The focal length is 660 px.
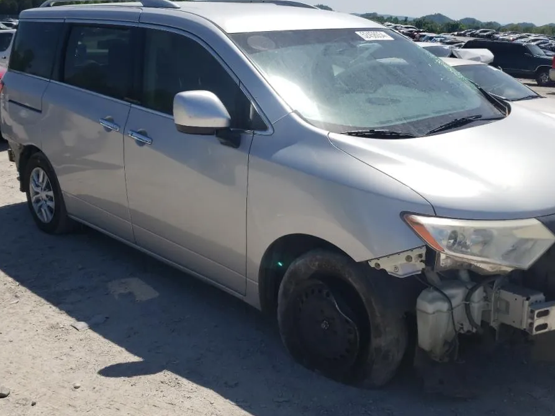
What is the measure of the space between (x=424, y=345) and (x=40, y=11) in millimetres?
4609

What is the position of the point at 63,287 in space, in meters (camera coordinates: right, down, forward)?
(-1.60, 0.59, 4.99)

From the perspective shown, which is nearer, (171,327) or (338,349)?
(338,349)

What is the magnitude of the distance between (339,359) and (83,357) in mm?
1560

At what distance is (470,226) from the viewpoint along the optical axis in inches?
117

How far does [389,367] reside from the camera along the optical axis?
3.32 meters

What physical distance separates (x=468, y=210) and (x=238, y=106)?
4.94 feet

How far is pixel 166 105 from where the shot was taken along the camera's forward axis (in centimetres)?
433

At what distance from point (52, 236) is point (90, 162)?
4.33ft

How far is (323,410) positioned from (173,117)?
1.96m

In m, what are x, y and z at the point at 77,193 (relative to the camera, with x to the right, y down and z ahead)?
(-1.62, -0.12, 5.37)

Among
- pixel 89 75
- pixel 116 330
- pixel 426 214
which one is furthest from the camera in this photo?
pixel 89 75

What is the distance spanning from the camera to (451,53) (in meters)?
12.7

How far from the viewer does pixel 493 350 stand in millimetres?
3439

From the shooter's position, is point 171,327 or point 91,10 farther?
point 91,10

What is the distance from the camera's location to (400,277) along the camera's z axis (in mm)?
3126

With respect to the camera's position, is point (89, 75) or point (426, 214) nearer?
point (426, 214)

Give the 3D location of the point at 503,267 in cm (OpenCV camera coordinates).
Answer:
(104, 28, 301)

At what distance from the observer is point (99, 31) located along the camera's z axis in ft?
16.5

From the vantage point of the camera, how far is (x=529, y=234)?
3.02m

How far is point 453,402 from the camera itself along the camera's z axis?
345cm

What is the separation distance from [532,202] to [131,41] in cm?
295

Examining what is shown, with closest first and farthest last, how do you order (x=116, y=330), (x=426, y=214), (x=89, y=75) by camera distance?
(x=426, y=214), (x=116, y=330), (x=89, y=75)
